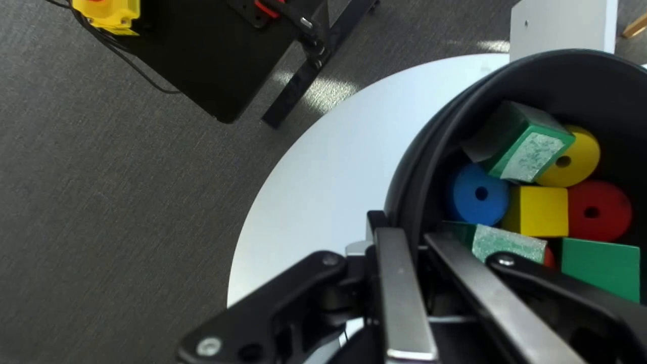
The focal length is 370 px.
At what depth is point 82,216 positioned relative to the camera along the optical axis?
4.936 ft

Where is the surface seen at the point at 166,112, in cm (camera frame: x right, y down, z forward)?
(-61.9, -27.7, 144.4)

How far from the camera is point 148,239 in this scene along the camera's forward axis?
1503 mm

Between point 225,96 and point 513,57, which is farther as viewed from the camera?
point 225,96

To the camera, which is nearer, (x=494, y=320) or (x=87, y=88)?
(x=494, y=320)

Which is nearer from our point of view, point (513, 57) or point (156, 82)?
point (513, 57)

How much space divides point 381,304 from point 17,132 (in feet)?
6.140

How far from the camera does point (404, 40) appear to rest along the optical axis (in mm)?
1372

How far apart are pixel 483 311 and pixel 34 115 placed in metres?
1.841

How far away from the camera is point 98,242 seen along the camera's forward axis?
1513 millimetres

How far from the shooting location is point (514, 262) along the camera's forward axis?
120 millimetres

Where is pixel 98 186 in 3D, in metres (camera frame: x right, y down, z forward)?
(-0.907, 0.009, 1.488)

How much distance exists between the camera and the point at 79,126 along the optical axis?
146.3cm

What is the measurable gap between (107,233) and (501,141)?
5.446 ft

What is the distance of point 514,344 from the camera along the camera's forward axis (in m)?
0.078

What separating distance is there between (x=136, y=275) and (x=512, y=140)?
1.647 metres

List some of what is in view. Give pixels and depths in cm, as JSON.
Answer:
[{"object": "bowl", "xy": [596, 86], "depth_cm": 17.3}]

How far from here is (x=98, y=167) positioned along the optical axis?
148.0cm
